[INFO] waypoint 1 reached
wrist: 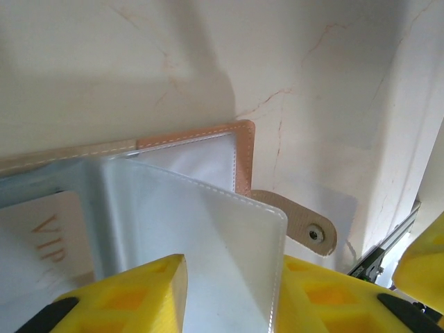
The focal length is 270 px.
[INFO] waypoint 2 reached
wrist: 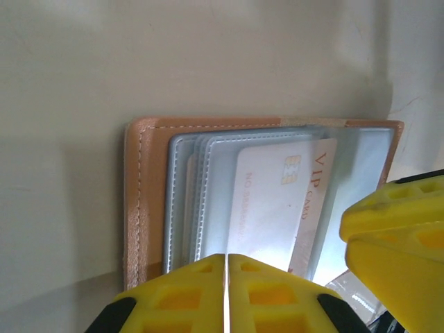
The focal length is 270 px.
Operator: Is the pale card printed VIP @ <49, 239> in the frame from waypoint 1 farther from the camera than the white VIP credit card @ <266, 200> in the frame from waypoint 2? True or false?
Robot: False.
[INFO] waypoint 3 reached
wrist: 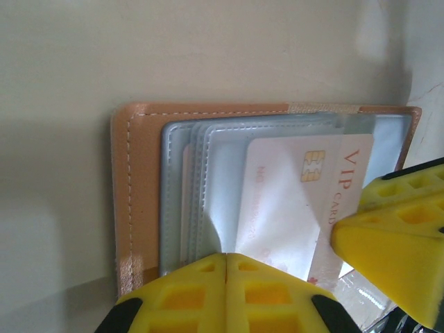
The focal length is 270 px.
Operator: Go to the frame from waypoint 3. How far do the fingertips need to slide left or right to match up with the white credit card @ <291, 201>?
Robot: Right by 2.3 cm.
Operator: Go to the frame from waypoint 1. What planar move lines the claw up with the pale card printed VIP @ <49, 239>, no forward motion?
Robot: Left by 5.3 cm, up by 1.7 cm.
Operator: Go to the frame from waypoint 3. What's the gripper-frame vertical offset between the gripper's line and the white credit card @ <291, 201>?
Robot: Up by 1.8 cm.
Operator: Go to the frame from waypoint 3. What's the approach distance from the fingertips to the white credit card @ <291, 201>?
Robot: 1.4 cm.
